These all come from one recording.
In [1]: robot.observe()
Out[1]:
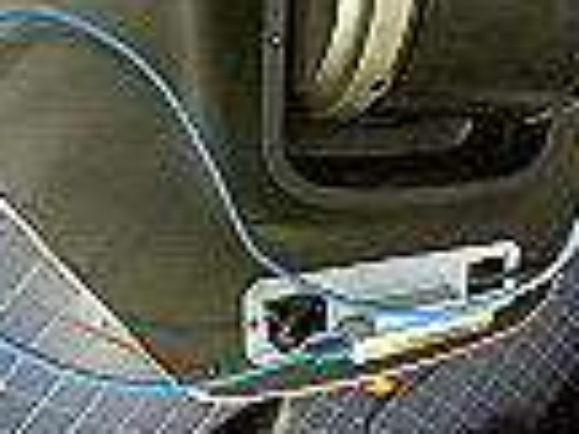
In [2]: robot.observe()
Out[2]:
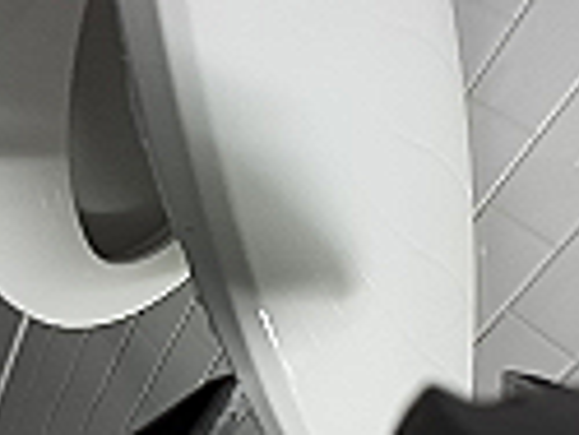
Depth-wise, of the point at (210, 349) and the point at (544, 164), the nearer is the point at (544, 164).
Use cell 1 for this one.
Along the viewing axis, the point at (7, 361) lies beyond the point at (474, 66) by 35.2 cm.
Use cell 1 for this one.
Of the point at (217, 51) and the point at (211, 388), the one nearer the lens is the point at (217, 51).
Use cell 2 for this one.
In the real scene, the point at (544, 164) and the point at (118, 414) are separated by 75.7 cm, point to point.
